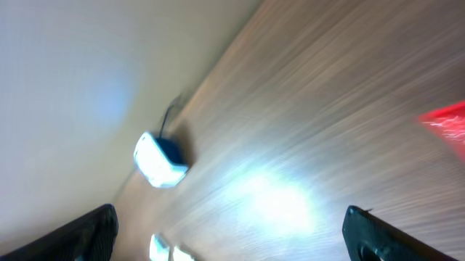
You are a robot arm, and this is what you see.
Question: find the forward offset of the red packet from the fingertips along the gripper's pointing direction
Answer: Still 14.7 centimeters.

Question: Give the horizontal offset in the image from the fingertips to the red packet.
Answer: Roughly 21.5 centimeters right for the red packet.

